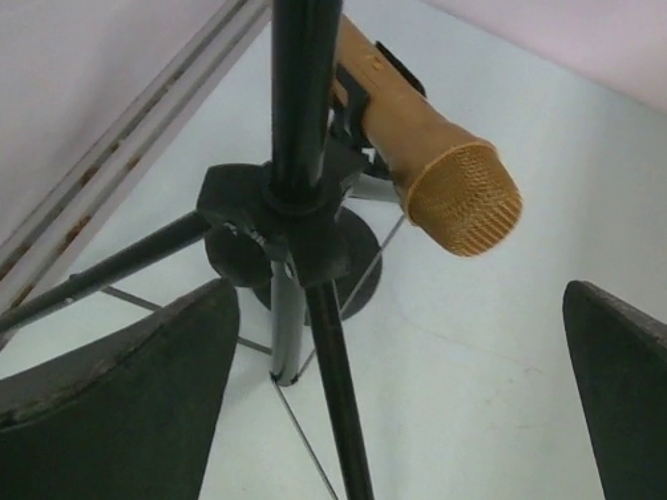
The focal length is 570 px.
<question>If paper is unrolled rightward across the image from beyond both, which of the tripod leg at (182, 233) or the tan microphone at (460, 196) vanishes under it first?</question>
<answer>The tripod leg</answer>
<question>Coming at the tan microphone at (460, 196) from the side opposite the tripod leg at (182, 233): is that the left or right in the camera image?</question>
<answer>Right</answer>
